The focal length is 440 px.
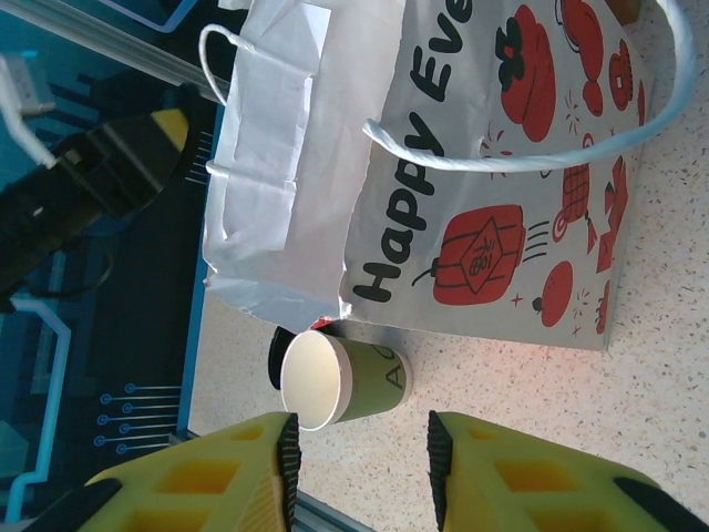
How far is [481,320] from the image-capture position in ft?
0.635

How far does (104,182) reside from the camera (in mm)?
323

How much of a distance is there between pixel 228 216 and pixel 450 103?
13.6 centimetres

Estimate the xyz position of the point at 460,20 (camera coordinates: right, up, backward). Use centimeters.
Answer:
(3.6, 8.8, -15.1)

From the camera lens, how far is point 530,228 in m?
0.207

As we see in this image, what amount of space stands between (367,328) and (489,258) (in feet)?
1.051

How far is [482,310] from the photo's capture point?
193 millimetres

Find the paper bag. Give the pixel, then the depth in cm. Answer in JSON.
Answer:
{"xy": [466, 167], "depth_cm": 14.9}

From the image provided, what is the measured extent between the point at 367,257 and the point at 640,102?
0.866ft

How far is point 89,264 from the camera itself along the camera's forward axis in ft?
2.555

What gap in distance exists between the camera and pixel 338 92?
270mm

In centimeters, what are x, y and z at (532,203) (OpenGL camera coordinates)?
(8.3, 3.2, -20.4)

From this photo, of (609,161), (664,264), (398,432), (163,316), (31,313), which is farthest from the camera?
(163,316)

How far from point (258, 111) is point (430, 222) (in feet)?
0.471

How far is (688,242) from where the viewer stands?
28.8 centimetres

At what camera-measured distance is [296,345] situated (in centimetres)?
41.5

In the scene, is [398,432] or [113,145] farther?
[398,432]

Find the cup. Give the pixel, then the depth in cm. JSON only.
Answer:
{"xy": [342, 380], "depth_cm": 35.8}

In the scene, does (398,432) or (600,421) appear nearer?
(600,421)
